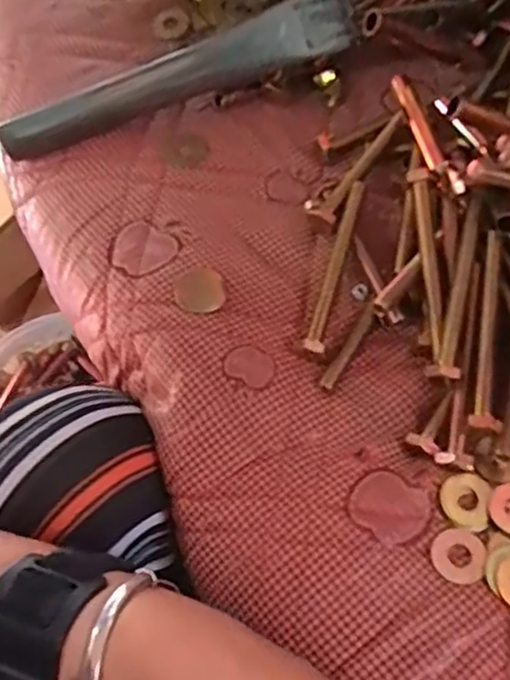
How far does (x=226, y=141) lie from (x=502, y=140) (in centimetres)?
16.0

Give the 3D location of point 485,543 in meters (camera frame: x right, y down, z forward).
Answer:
(0.103, 0.091, 0.295)

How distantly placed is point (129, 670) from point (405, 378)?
18.9 cm

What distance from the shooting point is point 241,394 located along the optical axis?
331 mm

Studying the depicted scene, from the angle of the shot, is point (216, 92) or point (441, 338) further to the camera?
point (216, 92)

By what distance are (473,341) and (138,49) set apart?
0.973 feet

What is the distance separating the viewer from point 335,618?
11.20 inches

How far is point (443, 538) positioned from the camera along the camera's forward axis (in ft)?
0.973

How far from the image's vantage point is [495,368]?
0.313 metres

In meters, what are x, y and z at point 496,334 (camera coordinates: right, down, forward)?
(0.116, -0.002, 0.322)

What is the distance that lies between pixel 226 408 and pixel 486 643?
154 mm

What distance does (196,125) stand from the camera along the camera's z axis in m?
0.418

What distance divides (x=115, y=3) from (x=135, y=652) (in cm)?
41.1

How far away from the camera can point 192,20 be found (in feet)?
1.510

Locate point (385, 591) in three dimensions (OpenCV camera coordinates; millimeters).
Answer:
(56, 108, 285)

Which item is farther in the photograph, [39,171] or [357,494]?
[39,171]

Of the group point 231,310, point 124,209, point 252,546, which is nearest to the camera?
point 252,546

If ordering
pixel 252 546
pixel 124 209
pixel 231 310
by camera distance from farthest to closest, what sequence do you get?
1. pixel 124 209
2. pixel 231 310
3. pixel 252 546

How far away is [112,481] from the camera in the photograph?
0.321 m

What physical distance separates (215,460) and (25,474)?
86mm

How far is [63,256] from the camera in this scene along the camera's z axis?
1.306 ft

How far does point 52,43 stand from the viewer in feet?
1.501
